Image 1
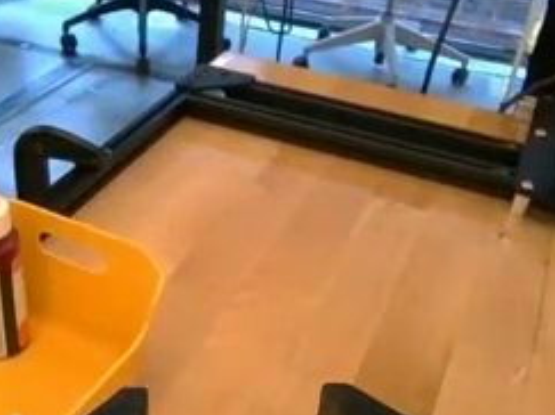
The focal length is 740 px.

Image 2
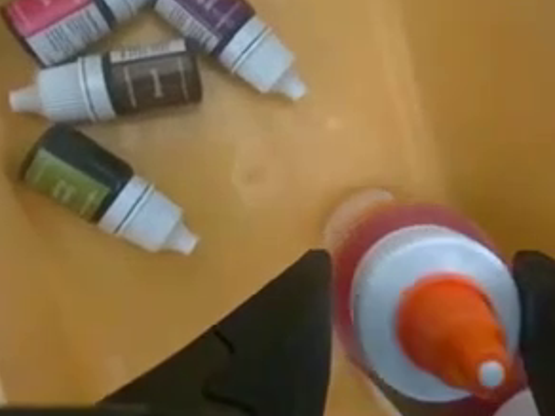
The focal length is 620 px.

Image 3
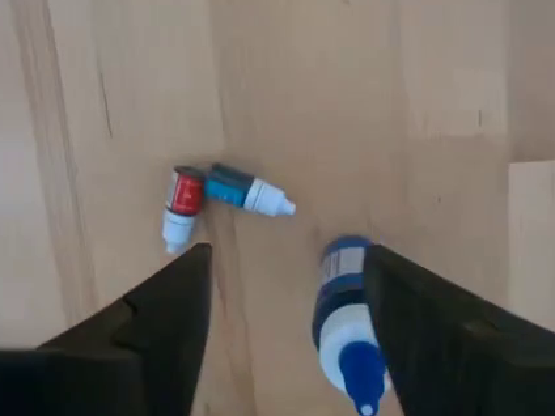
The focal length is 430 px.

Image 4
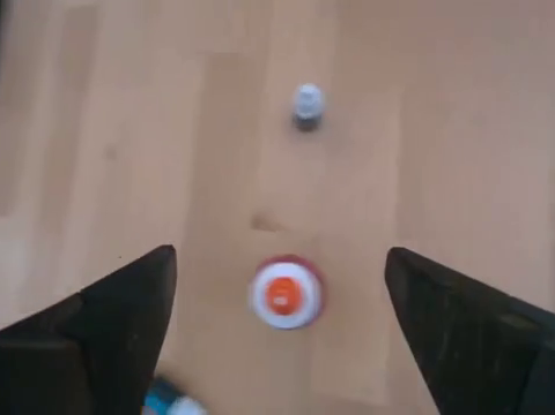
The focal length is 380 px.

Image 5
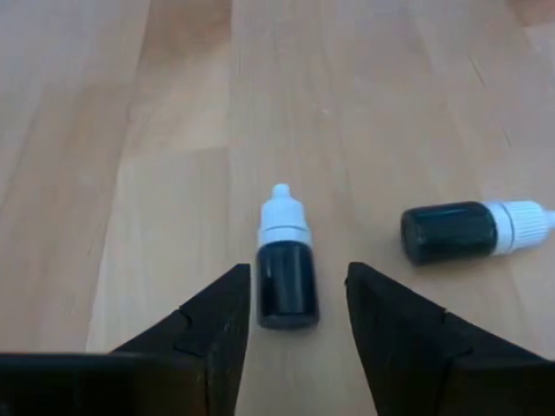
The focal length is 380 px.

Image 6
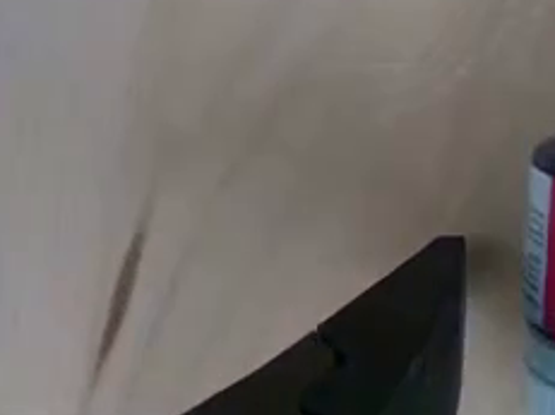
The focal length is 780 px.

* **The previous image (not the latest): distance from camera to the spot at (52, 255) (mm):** 136
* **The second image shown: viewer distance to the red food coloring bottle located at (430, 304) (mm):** 90
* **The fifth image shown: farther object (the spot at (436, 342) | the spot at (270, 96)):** spot at (270, 96)
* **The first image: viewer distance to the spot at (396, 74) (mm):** 2980
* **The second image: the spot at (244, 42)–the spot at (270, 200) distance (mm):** 48
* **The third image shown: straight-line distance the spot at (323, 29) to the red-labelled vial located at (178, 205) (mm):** 116
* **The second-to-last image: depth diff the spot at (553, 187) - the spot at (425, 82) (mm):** -30
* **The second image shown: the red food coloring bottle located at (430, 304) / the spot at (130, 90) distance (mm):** 112
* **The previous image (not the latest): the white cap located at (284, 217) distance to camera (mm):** 120
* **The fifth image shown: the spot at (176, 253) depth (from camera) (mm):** 133
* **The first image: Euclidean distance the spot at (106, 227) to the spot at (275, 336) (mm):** 162
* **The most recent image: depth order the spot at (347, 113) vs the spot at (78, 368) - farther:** spot at (78, 368)
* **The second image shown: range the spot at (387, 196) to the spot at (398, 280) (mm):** 100
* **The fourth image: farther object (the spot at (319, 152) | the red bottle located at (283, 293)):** spot at (319, 152)
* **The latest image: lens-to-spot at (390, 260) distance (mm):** 93
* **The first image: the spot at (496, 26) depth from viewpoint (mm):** 3259
